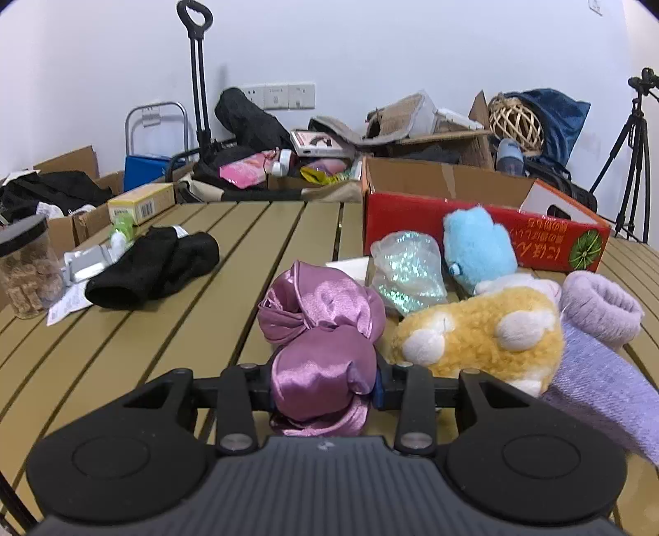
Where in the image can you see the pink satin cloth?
[321, 330]

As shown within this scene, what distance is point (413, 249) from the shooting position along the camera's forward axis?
0.215 metres

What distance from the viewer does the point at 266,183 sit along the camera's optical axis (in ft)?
1.936

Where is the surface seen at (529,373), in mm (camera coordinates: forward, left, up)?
(116, -94, -46)

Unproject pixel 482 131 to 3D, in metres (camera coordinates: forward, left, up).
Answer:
(0.538, -0.327, 0.304)

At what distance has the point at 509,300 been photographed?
0.432 ft

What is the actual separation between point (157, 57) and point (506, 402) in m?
1.333

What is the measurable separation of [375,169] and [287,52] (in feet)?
2.264

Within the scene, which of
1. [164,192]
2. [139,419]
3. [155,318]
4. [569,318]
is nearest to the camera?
[139,419]

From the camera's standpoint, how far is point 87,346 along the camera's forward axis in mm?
195

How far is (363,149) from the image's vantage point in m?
0.604

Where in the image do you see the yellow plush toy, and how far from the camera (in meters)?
[477,334], 0.135 meters

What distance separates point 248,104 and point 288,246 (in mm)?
747

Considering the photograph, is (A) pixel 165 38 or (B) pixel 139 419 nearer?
(B) pixel 139 419

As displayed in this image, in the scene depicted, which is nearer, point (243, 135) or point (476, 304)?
point (476, 304)

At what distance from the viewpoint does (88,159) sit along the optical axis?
3.175 feet

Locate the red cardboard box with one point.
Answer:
[537,242]

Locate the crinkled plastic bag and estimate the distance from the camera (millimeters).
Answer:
(407, 271), 213 millimeters

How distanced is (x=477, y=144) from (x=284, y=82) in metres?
0.665

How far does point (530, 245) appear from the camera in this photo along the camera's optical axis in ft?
0.959

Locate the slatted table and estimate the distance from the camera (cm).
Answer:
[164, 337], 21.4 cm

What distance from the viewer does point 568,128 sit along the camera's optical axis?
656 millimetres
